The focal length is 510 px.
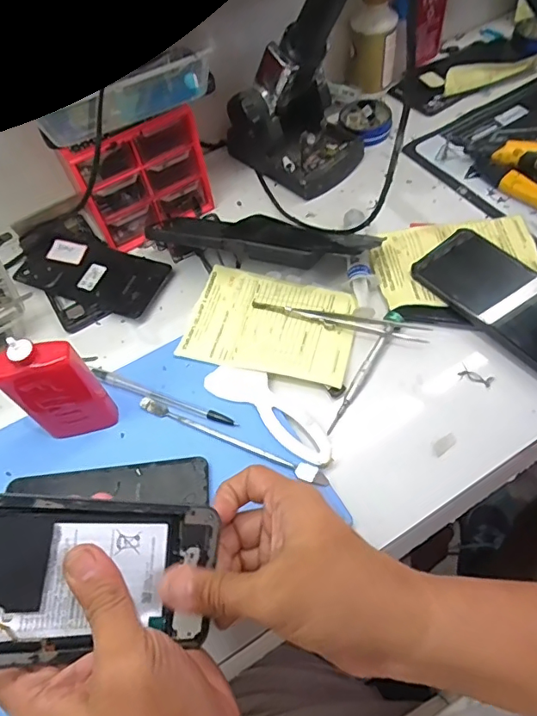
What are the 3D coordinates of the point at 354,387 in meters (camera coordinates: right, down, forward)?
(0.072, 0.025, 0.425)

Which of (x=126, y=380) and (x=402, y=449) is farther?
(x=126, y=380)

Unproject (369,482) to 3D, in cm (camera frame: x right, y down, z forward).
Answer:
(7.6, 9.4, 38.2)

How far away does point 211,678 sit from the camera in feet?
0.85

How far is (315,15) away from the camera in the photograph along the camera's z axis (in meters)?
0.45

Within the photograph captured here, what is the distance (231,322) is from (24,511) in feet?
0.85

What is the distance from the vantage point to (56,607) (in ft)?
0.84

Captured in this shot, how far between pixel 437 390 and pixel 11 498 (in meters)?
0.32

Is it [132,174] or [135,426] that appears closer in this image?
[135,426]

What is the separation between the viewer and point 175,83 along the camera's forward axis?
45.4 centimetres

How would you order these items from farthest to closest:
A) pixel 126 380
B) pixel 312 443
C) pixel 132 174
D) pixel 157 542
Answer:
1. pixel 132 174
2. pixel 126 380
3. pixel 312 443
4. pixel 157 542

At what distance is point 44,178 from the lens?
54.0 centimetres

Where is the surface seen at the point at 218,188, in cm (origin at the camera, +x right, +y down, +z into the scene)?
(-5.9, -19.9, 59.8)

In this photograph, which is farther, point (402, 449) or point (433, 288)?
point (433, 288)

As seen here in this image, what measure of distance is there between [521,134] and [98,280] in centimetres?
50.6

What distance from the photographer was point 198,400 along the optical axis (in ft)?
1.41

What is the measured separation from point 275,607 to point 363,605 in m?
0.04

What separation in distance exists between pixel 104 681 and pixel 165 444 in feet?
0.66

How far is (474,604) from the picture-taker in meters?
0.26

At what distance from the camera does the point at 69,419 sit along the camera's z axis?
0.40m

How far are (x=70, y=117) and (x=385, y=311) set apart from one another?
0.33 meters

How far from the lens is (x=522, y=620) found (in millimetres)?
257

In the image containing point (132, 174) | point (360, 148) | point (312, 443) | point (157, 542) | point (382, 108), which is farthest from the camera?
point (382, 108)
